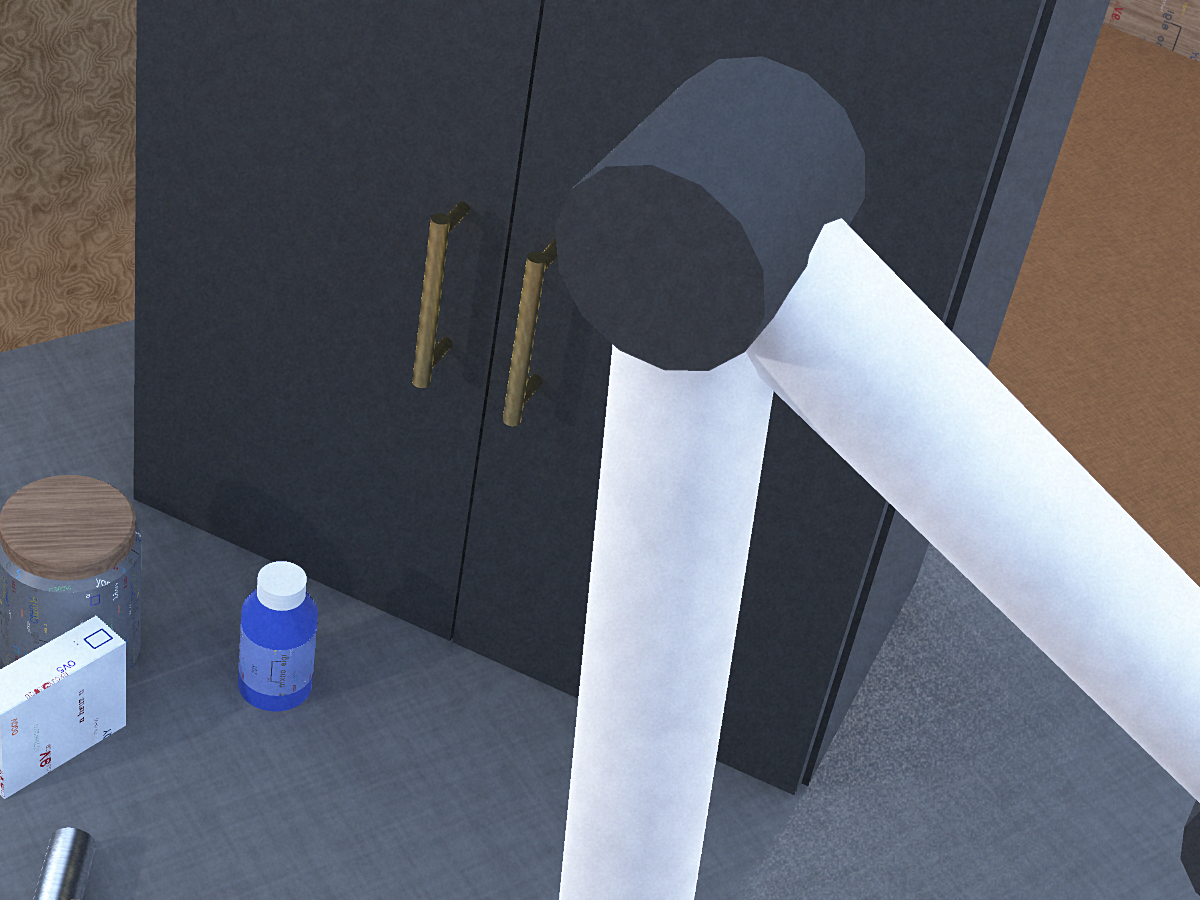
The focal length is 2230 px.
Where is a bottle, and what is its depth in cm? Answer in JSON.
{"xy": [277, 639], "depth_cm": 137.7}
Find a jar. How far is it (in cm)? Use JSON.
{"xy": [68, 564], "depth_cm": 133.0}
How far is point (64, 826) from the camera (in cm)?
133.1
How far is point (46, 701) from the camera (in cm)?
131.6
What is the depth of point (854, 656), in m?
1.388
